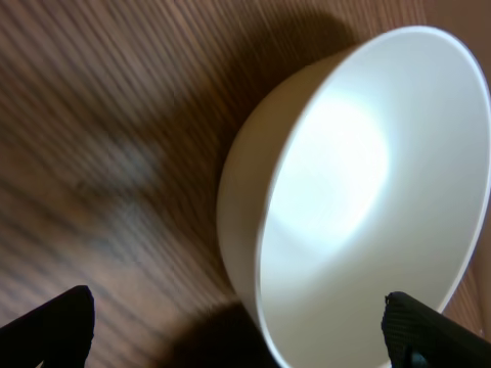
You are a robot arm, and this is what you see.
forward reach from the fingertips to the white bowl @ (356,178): 137 millimetres
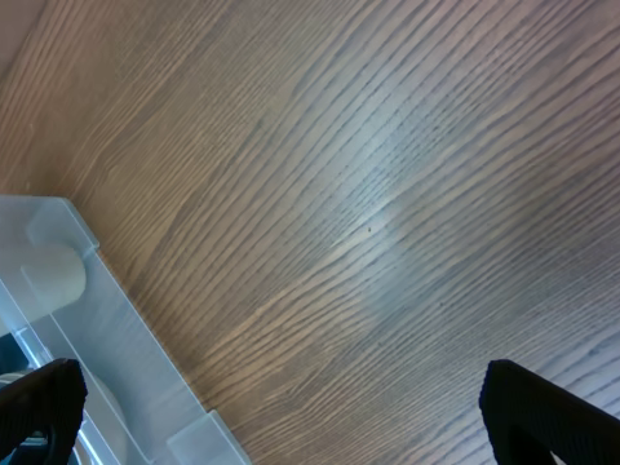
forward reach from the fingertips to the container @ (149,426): 245 millimetres
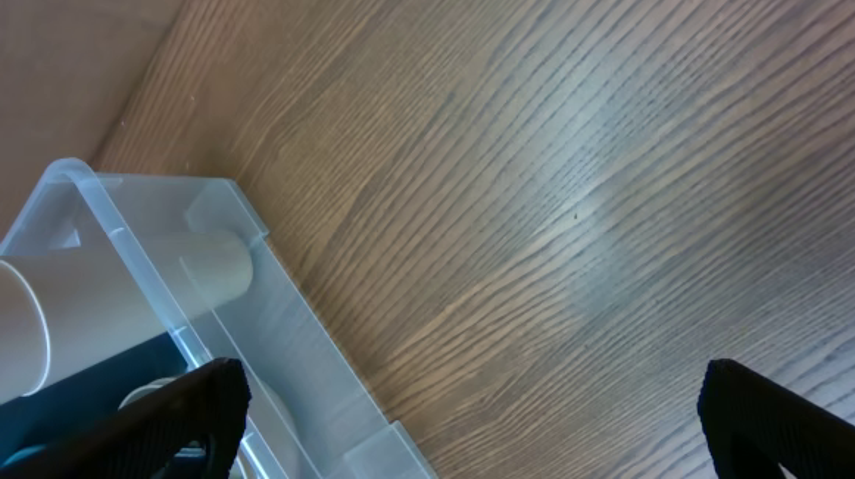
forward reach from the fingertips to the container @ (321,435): 245 millimetres
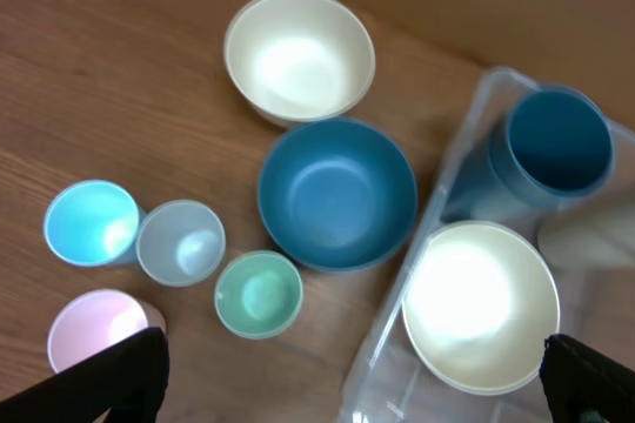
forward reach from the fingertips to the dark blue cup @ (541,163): 270 millimetres
